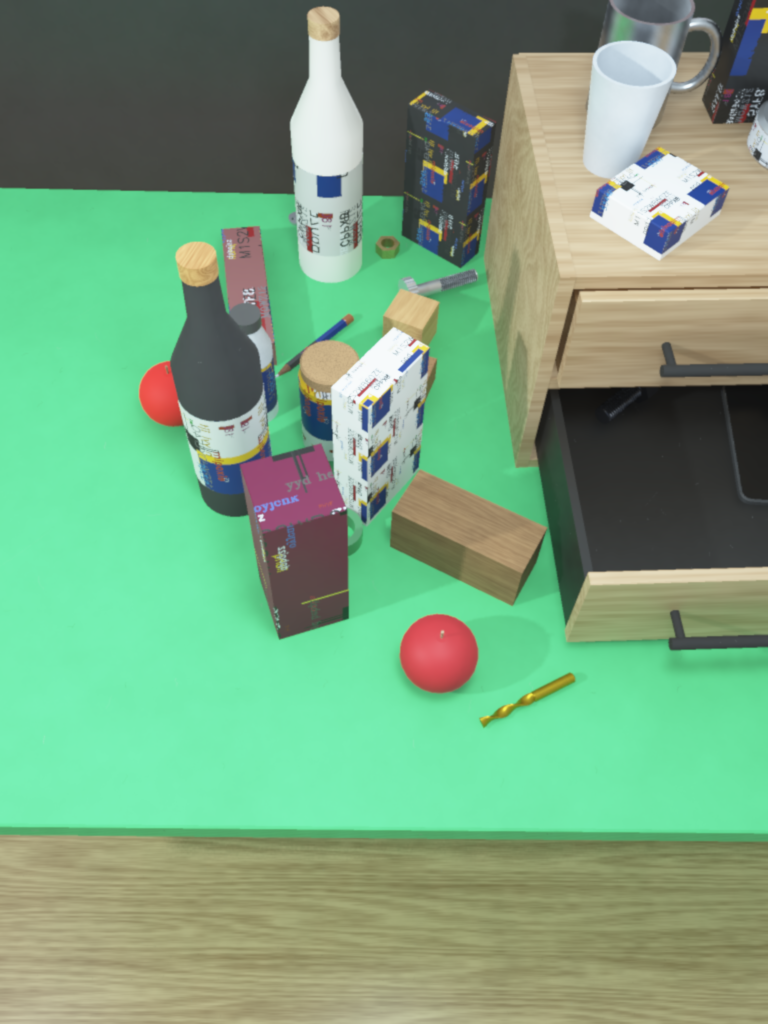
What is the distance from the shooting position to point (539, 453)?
0.962m

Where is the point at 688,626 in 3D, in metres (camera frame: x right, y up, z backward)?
(0.271, -0.102, -0.841)

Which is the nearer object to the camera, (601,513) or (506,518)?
(506,518)

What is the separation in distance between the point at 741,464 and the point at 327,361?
432mm

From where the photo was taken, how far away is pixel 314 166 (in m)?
0.994

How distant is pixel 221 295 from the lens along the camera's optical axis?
0.741 metres

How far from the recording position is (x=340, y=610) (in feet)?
2.822

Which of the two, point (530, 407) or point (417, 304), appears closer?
point (530, 407)

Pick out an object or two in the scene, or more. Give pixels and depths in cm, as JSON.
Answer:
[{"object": "box", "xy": [299, 538], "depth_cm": 73.7}]

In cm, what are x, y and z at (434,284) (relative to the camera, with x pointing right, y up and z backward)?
(5.8, 26.2, -109.2)

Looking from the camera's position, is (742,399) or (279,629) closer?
(279,629)

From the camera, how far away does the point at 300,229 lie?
108.4 centimetres

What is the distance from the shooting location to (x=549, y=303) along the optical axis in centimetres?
80.6

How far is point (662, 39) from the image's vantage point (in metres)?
0.799

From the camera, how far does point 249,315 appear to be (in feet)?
2.952

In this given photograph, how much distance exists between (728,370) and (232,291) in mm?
546

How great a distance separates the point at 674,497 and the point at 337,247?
469 millimetres

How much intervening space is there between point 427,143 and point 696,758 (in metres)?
0.697
